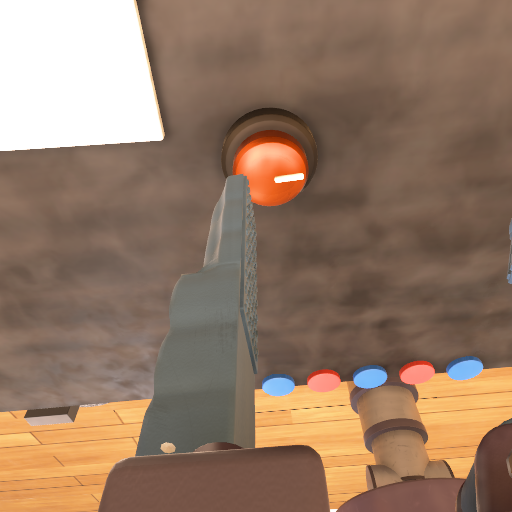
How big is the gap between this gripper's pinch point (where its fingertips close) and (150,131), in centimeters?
9.7

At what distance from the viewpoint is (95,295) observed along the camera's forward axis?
353 millimetres

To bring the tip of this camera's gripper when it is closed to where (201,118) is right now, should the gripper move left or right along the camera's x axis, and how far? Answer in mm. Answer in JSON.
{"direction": "left", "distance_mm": 33}

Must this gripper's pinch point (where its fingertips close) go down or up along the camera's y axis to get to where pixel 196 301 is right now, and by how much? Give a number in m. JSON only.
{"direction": "down", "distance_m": 0.040}

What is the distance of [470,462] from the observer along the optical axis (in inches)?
89.10

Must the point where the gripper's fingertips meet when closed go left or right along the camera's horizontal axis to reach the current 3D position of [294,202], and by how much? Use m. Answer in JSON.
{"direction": "right", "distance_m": 0.030}

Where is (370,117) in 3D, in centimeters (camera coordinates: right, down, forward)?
(7.4, -8.9, 25.6)

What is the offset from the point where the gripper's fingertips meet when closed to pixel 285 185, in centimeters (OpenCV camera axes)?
(2.0, -1.8, 4.5)

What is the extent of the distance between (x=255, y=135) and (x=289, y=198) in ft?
0.147

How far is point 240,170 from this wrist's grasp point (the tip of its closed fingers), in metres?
0.049

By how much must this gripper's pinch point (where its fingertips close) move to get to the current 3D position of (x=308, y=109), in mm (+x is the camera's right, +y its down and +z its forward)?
(35, -67, 50)

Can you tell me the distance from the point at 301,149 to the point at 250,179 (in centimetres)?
3.6

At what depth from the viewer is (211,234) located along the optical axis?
0.171m

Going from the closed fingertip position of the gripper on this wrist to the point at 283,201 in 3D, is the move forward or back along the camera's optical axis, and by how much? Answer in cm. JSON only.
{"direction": "forward", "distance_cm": 5.5}

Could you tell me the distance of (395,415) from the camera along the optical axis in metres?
0.763

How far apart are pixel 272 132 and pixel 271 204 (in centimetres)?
4.5

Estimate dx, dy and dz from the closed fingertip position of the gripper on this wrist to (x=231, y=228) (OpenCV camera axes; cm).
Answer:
(-0.8, 1.5, -4.7)

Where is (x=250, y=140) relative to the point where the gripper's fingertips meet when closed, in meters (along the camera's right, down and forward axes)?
(-0.002, -0.044, 0.038)

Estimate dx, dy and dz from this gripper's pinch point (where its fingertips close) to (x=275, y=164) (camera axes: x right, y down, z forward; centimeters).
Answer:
(1.3, -2.9, 3.6)

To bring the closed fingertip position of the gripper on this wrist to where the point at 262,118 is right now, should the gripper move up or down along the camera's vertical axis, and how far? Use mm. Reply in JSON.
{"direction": "up", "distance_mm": 58}
